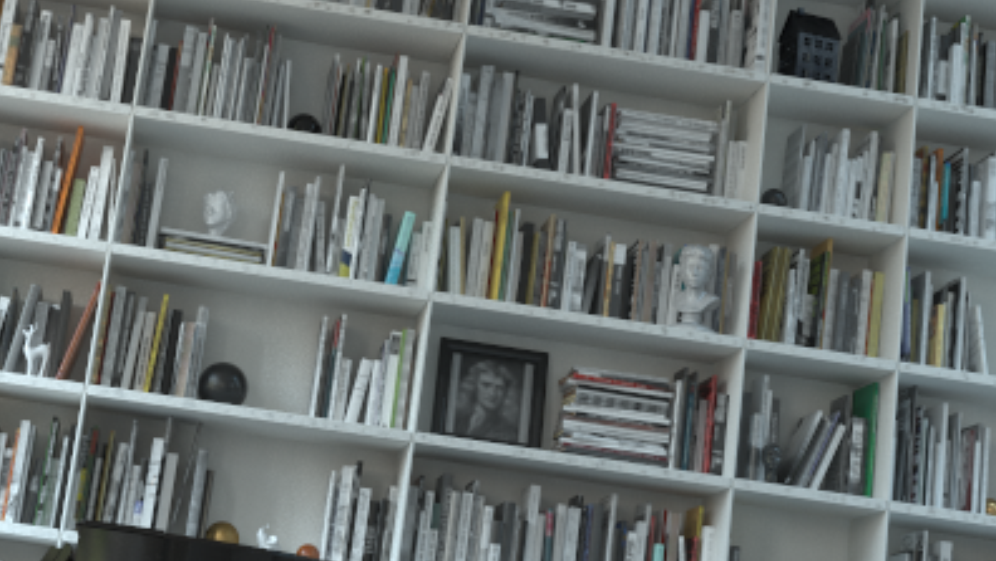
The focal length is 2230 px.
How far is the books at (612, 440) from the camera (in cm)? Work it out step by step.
Edges: (555, 437), (668, 445)
True span ~ 30.5 cm
Span in the image = sqrt((668 - 555)**2 + (445 - 437)**2) = 113 px
Depth = focal length * true span / span in the image = 2230 * 30.5 / 113 = 601.9 cm
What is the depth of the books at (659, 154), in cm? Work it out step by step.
Edges: (615, 161), (717, 154)
True span ~ 28.3 cm
Span in the image = sqrt((717 - 615)**2 + (161 - 154)**2) = 102 px
Depth = focal length * true span / span in the image = 2230 * 28.3 / 102 = 618.7 cm
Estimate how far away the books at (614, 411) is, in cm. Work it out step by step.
Edges: (562, 410), (664, 415)
True span ~ 27.3 cm
Span in the image = sqrt((664 - 562)**2 + (415 - 410)**2) = 102 px
Depth = focal length * true span / span in the image = 2230 * 27.3 / 102 = 596.9 cm
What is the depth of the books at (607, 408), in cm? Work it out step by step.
Edges: (562, 403), (666, 411)
True span ~ 27.9 cm
Span in the image = sqrt((666 - 562)**2 + (411 - 403)**2) = 104 px
Depth = focal length * true span / span in the image = 2230 * 27.9 / 104 = 598.2 cm
